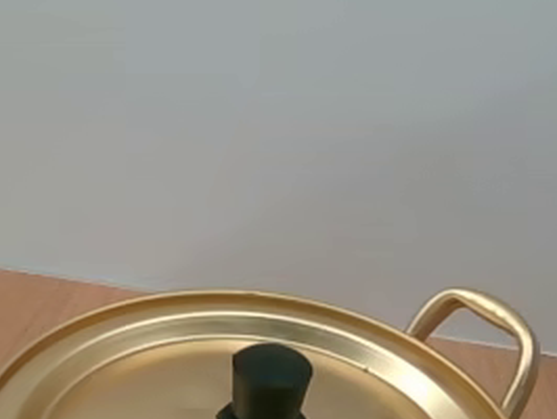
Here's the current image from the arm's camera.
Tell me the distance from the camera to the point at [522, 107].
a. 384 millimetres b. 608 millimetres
a

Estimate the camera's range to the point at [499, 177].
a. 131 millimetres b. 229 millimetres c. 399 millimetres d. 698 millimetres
c

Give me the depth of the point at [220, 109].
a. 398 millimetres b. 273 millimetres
a

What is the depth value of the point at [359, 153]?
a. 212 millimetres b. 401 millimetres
b

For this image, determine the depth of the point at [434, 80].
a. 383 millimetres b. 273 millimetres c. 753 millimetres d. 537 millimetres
a

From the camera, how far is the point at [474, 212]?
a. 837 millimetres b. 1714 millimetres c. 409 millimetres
c

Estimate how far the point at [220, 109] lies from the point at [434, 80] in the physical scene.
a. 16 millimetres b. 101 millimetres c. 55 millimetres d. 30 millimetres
b

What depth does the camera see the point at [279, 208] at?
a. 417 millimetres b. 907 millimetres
a

